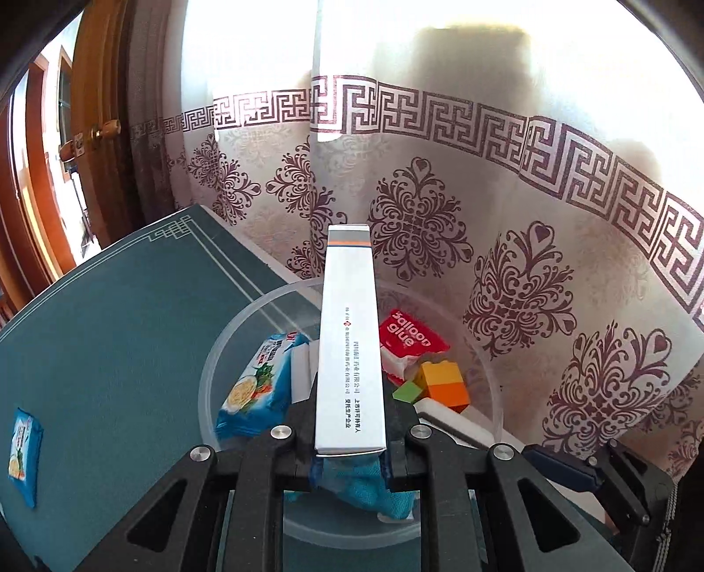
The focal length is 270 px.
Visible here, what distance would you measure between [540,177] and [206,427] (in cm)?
26.4

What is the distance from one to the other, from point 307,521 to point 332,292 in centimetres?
13.2

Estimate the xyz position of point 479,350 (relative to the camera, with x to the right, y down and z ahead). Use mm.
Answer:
(109, 36, 216)

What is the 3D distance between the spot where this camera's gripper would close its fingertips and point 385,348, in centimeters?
8.7

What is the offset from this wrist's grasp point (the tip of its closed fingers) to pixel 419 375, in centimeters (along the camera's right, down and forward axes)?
(5.0, 1.6, 6.8)

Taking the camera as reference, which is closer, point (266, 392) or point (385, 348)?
point (266, 392)

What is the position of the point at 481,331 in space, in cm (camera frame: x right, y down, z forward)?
(11.1, 1.9, 21.8)

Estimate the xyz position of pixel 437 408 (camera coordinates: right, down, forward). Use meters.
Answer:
(0.048, 0.057, 0.144)

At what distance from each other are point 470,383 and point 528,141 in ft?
0.631

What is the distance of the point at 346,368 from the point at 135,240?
0.463 meters

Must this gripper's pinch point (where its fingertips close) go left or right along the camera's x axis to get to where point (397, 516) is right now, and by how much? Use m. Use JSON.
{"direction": "right", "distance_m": 0.024}

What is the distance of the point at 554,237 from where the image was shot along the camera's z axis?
0.463 ft

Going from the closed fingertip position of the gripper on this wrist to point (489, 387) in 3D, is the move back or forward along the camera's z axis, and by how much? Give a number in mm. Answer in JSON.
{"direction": "forward", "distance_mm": 59}

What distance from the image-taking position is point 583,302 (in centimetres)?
16.3

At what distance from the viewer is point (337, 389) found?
8.3cm

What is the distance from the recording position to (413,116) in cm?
20.1

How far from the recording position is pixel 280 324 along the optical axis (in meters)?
0.238

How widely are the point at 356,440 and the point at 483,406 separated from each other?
15.3 cm

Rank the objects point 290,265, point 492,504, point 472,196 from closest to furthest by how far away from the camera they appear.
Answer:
point 492,504 → point 472,196 → point 290,265

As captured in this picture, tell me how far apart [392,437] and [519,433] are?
0.208 metres

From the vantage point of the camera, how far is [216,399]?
165 millimetres

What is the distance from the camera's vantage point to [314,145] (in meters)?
0.190

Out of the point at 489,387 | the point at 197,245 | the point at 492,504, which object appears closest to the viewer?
the point at 492,504

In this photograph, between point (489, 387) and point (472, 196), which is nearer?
point (489, 387)

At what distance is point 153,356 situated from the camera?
208 millimetres

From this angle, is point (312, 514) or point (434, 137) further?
point (434, 137)

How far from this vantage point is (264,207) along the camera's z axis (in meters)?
0.366
